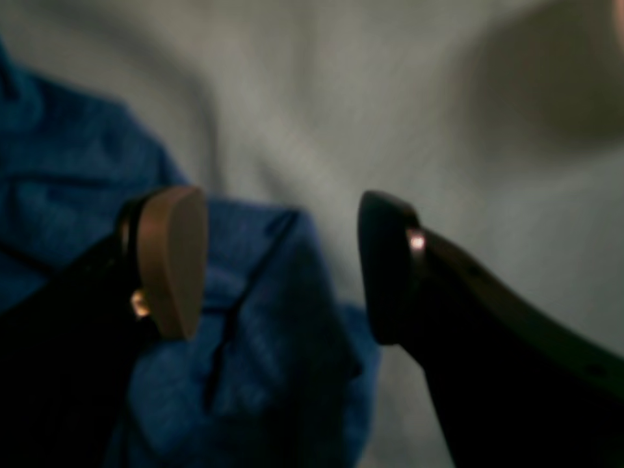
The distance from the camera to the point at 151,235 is 0.077 m.
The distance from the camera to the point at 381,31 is 0.179 m.
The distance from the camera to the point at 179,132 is 0.180 m.
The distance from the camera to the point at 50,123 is 0.178 m.
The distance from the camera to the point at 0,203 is 0.169 m.
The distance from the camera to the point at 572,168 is 0.167 m.
